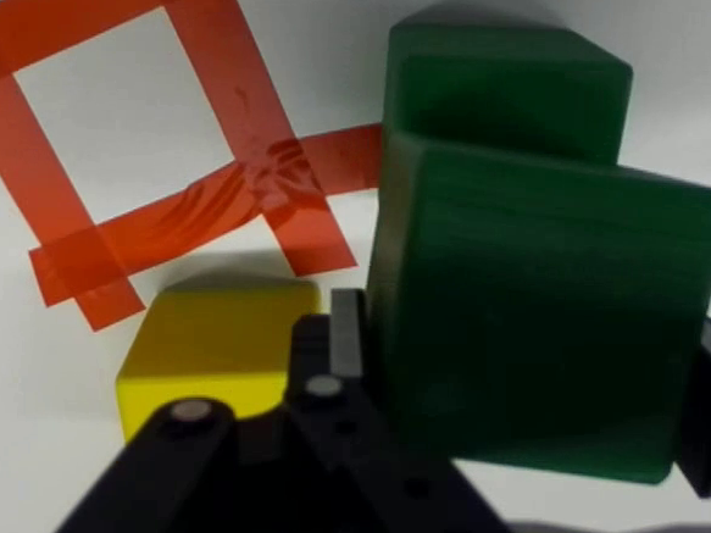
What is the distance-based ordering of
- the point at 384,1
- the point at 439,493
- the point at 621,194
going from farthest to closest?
the point at 384,1
the point at 621,194
the point at 439,493

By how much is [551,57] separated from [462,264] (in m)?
0.06

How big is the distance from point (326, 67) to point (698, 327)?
123 millimetres

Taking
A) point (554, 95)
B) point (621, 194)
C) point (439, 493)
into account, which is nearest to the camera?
point (439, 493)

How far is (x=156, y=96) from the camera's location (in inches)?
8.83

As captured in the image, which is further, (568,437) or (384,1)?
(384,1)

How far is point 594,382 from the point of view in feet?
0.46

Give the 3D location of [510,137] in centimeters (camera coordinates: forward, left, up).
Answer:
(17.4, -3.2, 2.7)

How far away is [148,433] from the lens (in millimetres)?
113

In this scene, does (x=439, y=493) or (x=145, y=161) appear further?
(x=145, y=161)

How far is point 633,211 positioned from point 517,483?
0.17 meters

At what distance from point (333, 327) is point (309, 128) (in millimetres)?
91

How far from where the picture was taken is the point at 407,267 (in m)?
0.14

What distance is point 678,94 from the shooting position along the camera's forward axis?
0.23 meters

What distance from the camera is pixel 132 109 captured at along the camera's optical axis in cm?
22.6

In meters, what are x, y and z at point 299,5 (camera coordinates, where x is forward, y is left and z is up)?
(0.215, 0.015, 0.068)

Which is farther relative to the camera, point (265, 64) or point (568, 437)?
point (265, 64)

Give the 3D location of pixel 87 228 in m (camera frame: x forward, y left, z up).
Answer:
(0.240, 0.078, 0.011)

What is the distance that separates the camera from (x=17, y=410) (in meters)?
0.27

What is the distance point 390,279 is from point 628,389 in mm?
44

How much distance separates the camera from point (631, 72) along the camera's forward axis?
0.553 ft

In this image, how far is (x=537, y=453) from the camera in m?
0.14
